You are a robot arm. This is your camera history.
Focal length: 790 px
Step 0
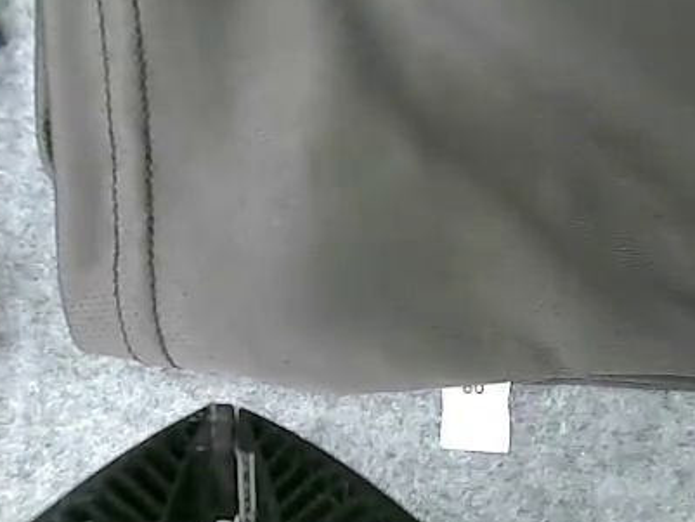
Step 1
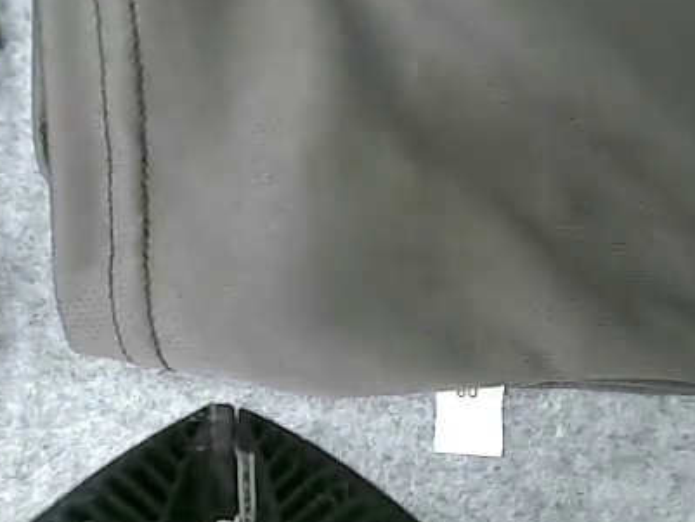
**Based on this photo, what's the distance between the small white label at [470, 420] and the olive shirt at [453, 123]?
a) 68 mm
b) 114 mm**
a

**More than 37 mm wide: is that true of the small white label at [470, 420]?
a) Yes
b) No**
b

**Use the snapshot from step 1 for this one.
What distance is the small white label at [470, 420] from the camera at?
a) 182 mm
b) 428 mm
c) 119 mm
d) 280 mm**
a

